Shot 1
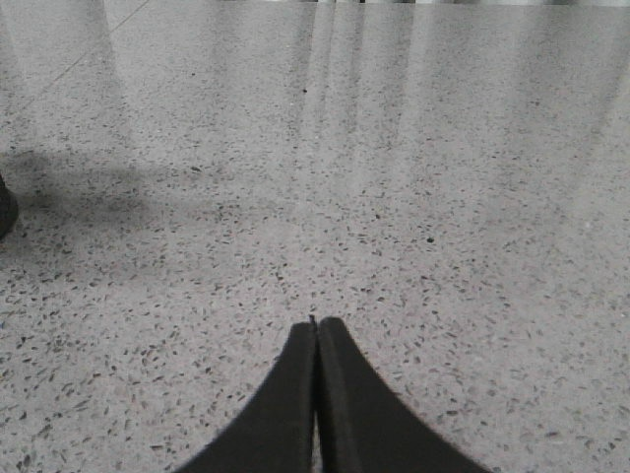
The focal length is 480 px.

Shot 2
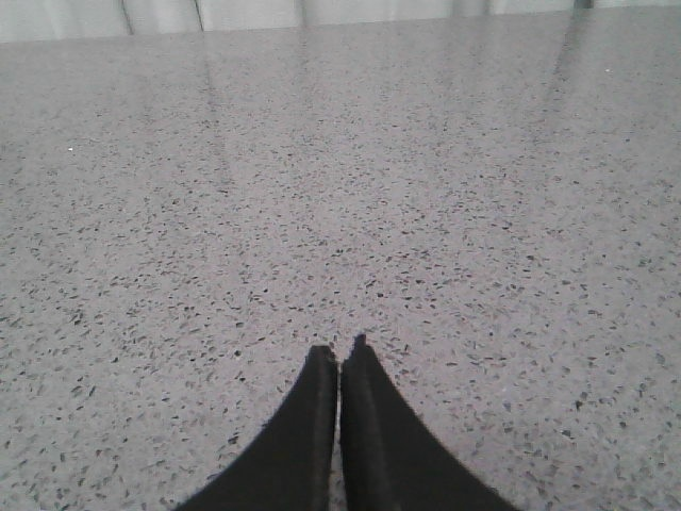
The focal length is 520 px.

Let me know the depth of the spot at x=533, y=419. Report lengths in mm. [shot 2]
154 millimeters.
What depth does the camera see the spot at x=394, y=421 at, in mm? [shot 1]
72 millimeters.
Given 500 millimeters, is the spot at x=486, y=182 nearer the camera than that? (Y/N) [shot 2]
Y.
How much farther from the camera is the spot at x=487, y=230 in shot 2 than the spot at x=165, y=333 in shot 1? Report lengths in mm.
62 millimeters.
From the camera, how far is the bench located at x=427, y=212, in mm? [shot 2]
249 millimeters.
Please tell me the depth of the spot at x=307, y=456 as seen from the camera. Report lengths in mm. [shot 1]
64 millimeters.
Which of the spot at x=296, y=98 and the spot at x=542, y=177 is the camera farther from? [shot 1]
The spot at x=296, y=98.
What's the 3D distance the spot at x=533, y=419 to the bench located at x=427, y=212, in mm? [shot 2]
116 millimeters.
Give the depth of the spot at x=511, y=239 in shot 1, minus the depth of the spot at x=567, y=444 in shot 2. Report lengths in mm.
70 millimeters.
